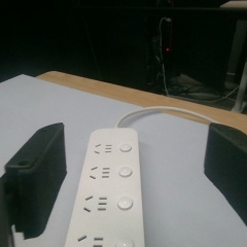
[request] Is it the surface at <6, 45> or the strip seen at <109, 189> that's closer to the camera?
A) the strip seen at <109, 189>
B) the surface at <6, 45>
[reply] A) the strip seen at <109, 189>
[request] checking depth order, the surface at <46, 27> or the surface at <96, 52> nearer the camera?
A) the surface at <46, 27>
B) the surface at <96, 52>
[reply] A) the surface at <46, 27>
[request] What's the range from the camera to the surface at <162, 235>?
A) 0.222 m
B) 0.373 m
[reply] A) 0.222 m
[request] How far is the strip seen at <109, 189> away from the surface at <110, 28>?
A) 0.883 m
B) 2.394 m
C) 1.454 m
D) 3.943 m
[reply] C) 1.454 m
